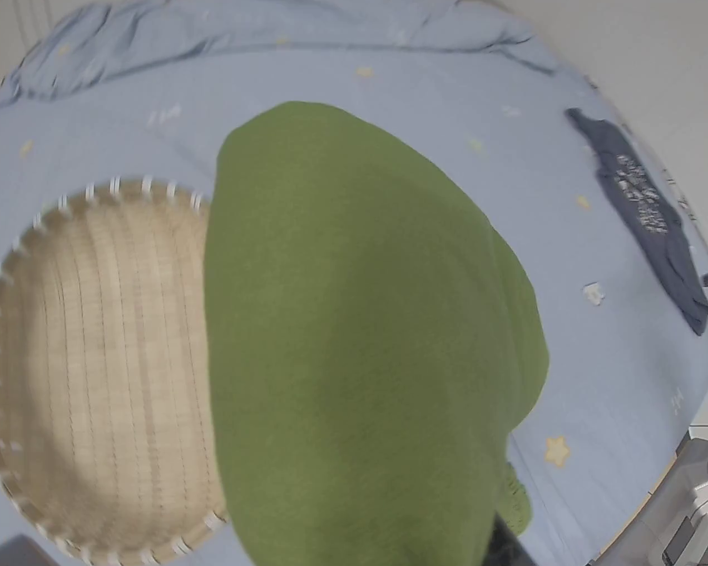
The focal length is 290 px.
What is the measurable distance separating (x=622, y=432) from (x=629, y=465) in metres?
0.050

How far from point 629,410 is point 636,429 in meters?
0.031

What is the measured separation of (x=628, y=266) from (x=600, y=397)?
27.5 cm

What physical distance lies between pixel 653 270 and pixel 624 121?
2.538ft

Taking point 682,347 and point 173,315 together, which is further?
point 682,347

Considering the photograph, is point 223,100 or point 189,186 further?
point 223,100

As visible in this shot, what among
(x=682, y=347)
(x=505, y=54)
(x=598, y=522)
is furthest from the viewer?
(x=505, y=54)

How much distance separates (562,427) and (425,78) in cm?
61.8

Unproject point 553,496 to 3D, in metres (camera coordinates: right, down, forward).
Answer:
(0.198, 0.224, 0.200)

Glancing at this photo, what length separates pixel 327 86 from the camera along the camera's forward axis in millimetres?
421

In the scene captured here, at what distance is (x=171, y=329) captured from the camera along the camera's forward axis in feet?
0.767

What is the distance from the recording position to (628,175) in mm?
490

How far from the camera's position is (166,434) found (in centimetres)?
19.6

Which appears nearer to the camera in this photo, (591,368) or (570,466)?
(570,466)

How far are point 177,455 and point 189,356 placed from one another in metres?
0.080

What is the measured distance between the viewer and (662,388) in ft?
0.867

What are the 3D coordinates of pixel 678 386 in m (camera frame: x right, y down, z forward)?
(0.544, 0.168, 0.268)

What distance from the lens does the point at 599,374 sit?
26.7 centimetres

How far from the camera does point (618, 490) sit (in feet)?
0.651

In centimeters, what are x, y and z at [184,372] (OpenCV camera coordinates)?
(-14.3, 7.0, 22.1)

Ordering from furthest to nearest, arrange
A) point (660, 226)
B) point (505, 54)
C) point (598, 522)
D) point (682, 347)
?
point (505, 54), point (660, 226), point (682, 347), point (598, 522)

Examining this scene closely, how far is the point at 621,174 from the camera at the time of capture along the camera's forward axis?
18.96 inches

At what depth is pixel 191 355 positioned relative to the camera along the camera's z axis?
22.7 cm
